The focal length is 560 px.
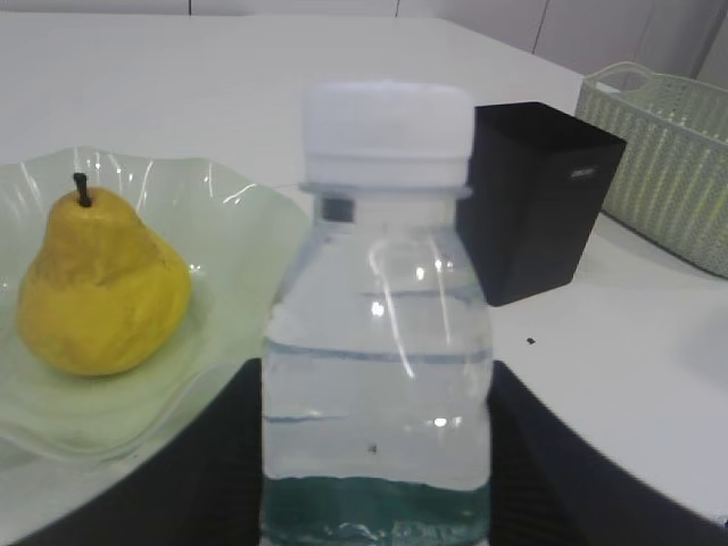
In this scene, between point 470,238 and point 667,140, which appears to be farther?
point 667,140

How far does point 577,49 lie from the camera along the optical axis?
140.1cm

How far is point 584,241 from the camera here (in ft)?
1.20

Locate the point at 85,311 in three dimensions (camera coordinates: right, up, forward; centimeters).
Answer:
(-11.9, -2.4, 24.2)

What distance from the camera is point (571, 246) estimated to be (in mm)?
359

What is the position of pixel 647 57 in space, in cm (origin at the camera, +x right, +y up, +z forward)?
(77.8, 54.1, 155.2)

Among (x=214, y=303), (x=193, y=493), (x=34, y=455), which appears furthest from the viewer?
(x=214, y=303)

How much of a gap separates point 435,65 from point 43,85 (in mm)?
514

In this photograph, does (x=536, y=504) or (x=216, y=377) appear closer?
(x=536, y=504)

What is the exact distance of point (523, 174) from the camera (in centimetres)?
31.0

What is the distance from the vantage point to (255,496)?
0.10 m

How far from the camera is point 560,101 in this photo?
29.48 inches

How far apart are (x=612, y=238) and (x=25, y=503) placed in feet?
1.31

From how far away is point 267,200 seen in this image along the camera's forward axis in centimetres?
33.7

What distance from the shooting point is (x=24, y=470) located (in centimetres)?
21.2

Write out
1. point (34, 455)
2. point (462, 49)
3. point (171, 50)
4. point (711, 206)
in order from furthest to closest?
1. point (462, 49)
2. point (171, 50)
3. point (711, 206)
4. point (34, 455)

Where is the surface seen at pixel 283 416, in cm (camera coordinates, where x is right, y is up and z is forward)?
(-1.4, -2.9, 10.0)

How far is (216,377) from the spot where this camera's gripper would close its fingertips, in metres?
0.14

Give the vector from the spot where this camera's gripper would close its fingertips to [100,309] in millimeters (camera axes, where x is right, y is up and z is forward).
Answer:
(-117, 8, 124)

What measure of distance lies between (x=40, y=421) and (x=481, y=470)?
0.20 meters

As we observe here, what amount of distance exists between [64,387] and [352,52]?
69.9cm

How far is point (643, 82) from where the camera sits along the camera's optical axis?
0.56 m

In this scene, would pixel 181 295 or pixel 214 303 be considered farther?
pixel 214 303

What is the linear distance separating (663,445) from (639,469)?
0.83 inches

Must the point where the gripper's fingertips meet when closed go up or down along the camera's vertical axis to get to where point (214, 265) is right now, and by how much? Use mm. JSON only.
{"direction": "up", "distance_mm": 25}

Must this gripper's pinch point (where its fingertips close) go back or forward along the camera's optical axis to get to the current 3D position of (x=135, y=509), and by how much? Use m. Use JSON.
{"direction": "back", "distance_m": 0.052}

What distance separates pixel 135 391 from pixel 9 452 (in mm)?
53
